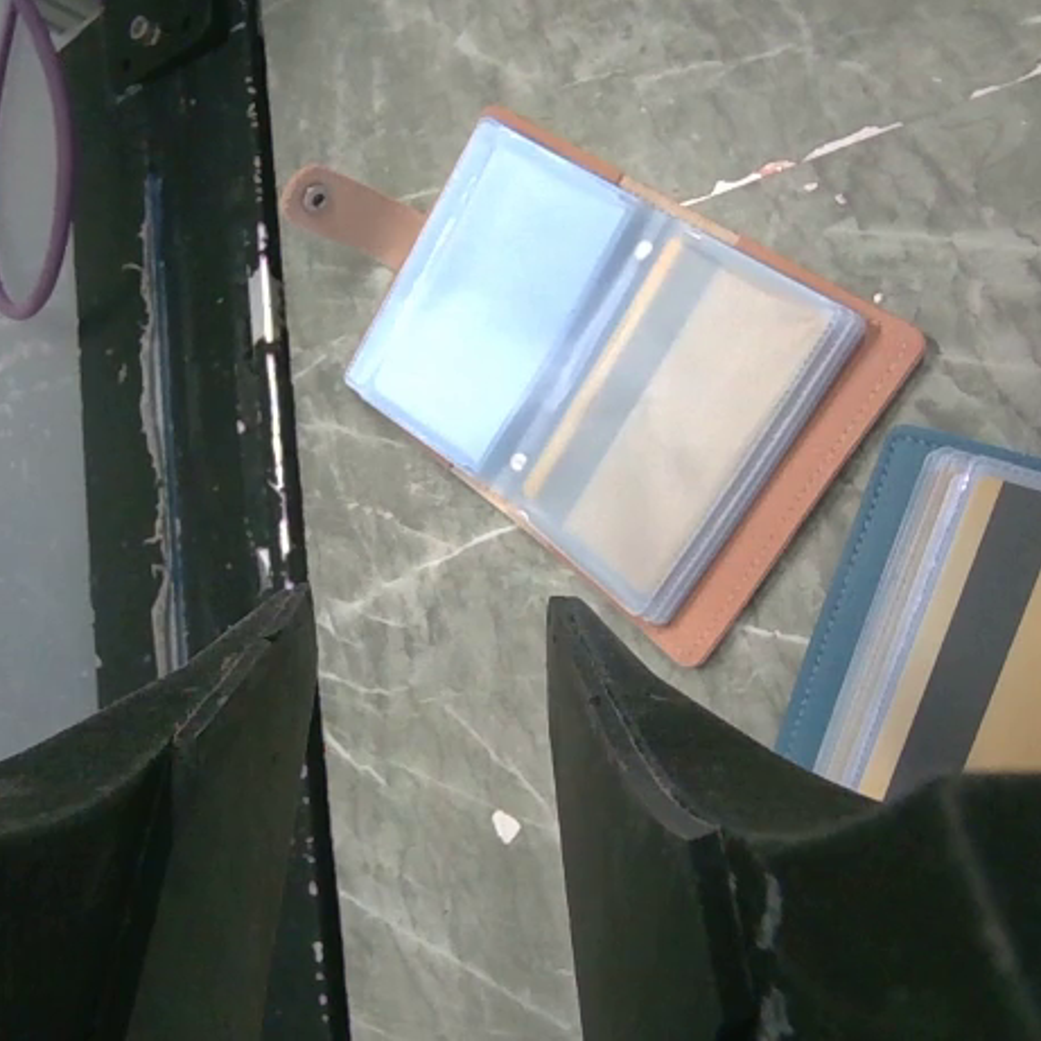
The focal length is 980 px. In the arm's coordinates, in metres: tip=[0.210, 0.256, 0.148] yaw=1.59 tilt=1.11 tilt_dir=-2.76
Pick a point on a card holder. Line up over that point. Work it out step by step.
Card holder: at (554, 364)
Spot straight below the gripper: (739, 615)
Error right in the picture: about -0.051 m
Error up in the picture: about 0.073 m
Picture right, in the arm's axes = (cos(yaw), sin(yaw)) = (cos(1.59), sin(1.59)) = (-0.019, 1.000)
Picture up, in the arm's axes = (-sin(yaw), cos(yaw)) = (-1.000, -0.019)
Move = error right * picture right + error up * picture up = -0.051 * (-0.019, 1.000) + 0.073 * (-1.000, -0.019) = (-0.072, -0.052) m
New position = tip + move = (0.210, 0.256) + (-0.072, -0.052) = (0.138, 0.204) m
Length of the move = sqrt((-0.072)^2 + (-0.052)^2) = 0.089 m
Lined up already (within 0.02 m)? 0.089 >= 0.02, so no
